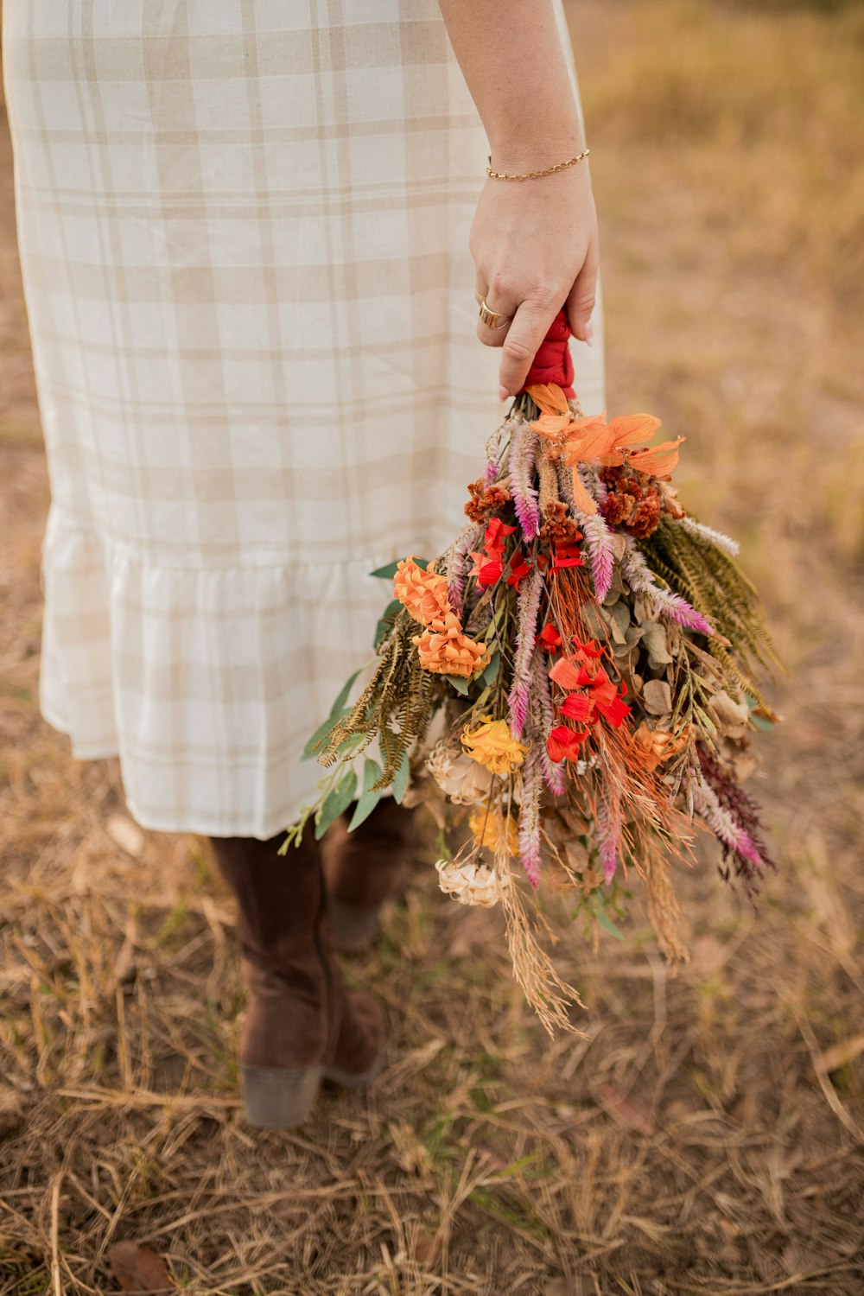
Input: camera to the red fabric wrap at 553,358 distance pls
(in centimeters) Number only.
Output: 70.9
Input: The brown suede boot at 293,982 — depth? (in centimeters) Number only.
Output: 94.9
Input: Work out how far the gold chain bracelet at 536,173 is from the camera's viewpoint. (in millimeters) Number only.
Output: 658
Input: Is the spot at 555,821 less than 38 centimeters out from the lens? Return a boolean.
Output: False
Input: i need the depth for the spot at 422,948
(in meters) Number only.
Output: 1.150
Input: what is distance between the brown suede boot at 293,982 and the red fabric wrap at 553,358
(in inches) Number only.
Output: 23.0
